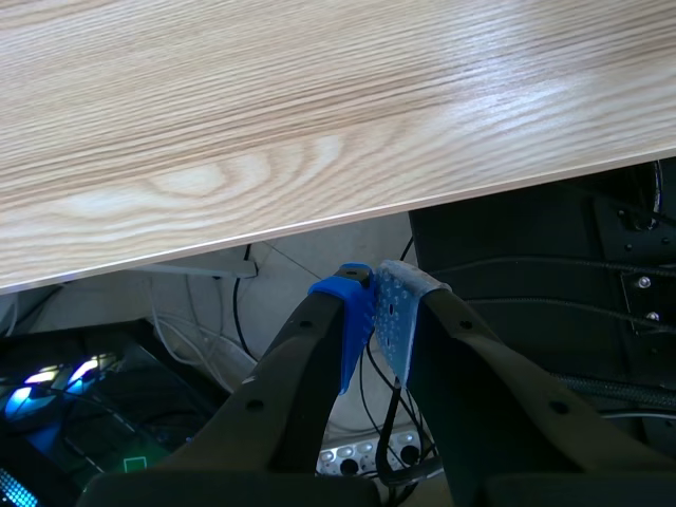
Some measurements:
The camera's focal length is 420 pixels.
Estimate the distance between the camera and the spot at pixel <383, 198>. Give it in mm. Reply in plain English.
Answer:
168mm or so.
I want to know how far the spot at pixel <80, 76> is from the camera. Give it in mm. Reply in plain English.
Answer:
Somewhere near 191mm.
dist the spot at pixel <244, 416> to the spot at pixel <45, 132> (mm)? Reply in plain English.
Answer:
Looks like 197mm.
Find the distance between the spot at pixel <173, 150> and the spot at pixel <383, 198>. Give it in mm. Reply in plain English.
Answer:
95mm or so.
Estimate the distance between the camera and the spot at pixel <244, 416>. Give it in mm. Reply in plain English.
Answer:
Looks like 63mm.
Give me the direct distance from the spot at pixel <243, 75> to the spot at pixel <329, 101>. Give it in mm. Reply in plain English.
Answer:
About 40mm apart.
